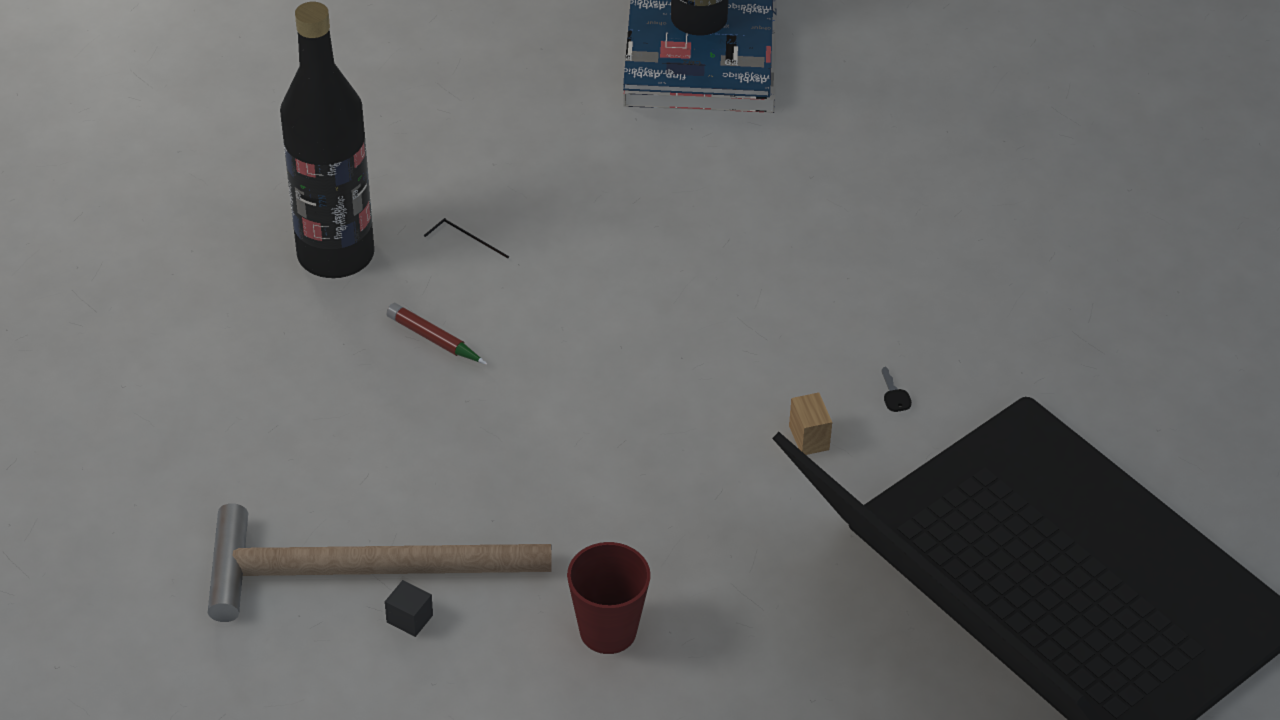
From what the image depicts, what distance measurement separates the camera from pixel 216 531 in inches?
90.06

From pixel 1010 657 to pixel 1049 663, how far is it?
0.355 ft

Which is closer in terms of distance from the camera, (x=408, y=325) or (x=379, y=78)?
(x=408, y=325)

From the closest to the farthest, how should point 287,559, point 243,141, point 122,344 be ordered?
point 287,559 < point 122,344 < point 243,141

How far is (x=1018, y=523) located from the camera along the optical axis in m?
2.32

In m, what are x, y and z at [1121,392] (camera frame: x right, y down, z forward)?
(0.450, 0.030, 2.441)

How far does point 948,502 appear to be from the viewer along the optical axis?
2.33 m

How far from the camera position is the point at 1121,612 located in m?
2.25

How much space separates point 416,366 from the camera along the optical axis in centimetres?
244.9

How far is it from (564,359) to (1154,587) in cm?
58.6

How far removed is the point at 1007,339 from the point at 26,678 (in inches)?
37.66

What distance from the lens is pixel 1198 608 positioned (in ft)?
7.40

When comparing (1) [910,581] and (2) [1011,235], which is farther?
(2) [1011,235]

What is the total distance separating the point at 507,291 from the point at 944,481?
0.47 metres

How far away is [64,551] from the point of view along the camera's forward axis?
7.528 feet

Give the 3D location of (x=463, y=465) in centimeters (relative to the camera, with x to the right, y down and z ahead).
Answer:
(-16.0, 9.6, 236.8)

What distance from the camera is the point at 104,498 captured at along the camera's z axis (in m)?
2.34

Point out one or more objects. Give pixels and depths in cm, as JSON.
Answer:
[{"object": "hammer", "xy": [347, 560], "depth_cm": 226.4}, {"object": "bottle", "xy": [326, 156], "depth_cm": 240.7}]
